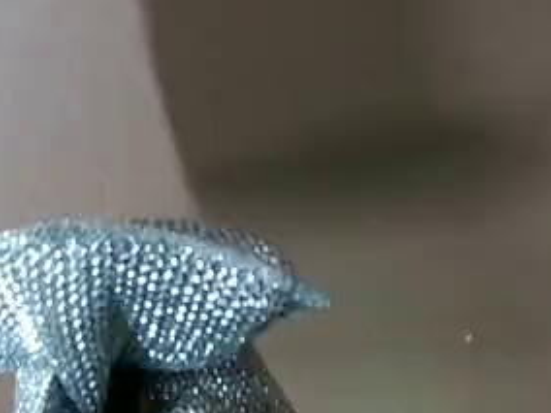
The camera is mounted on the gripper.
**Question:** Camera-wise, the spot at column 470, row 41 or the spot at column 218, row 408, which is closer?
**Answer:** It looks like the spot at column 218, row 408 is nearer.

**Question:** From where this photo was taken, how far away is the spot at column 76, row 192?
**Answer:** 0.211 metres.

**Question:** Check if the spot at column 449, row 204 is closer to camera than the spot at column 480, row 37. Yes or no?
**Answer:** no

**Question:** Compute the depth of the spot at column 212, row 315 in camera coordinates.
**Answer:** Roughly 0.135 metres.

